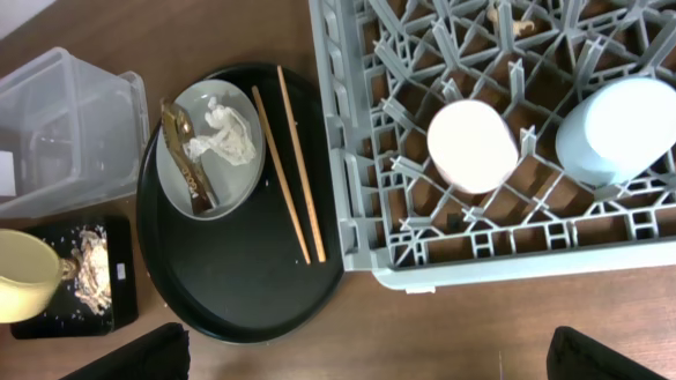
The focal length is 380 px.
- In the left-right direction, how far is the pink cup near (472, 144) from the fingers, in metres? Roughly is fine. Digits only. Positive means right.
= +0.08
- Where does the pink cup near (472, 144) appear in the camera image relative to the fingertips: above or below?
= above
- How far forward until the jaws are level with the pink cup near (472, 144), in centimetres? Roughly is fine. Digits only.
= 20
